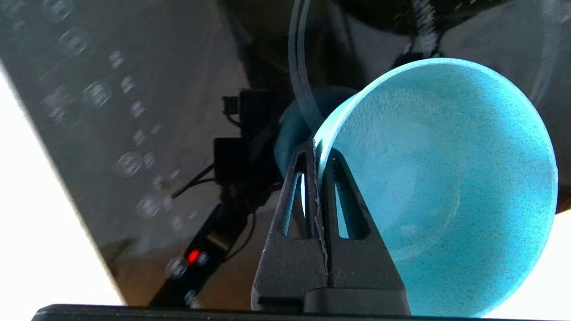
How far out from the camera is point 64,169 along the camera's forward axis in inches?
7.35

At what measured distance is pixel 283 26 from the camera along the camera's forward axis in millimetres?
195

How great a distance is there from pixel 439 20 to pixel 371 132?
11.0cm

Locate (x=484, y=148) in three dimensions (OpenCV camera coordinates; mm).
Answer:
(114, -9, 166)

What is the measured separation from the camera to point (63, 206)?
0.631ft

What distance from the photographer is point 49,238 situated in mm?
195

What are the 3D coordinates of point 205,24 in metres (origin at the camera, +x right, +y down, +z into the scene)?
(-0.052, -0.091, 0.188)

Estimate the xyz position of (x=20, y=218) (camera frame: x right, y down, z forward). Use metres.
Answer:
(-0.176, 0.036, 0.190)

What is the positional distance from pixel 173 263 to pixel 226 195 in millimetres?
62

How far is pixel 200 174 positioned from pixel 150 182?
0.109 feet

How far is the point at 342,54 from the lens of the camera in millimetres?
199

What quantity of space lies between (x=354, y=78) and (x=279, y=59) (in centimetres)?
5.3

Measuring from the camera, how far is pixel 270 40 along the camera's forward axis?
0.642 ft

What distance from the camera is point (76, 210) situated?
0.19m

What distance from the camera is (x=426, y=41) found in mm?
205

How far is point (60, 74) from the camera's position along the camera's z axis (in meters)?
0.18

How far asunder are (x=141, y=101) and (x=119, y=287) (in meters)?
0.13

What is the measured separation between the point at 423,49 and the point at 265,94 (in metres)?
0.12
